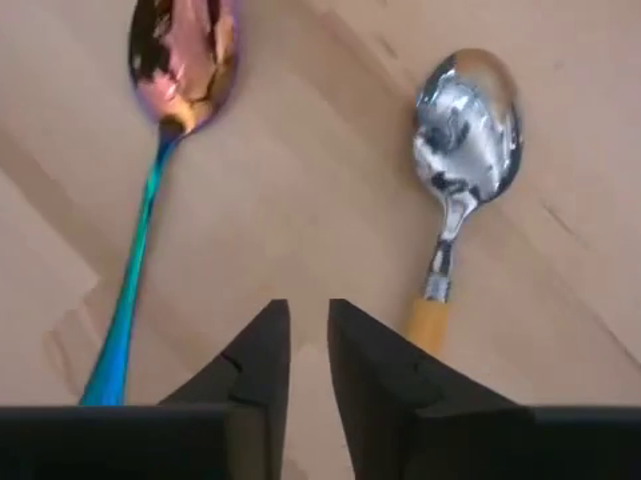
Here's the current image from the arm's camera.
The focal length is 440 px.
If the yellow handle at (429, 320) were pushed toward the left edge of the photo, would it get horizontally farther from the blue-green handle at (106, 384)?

no

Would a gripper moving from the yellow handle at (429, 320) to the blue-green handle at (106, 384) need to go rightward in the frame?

no

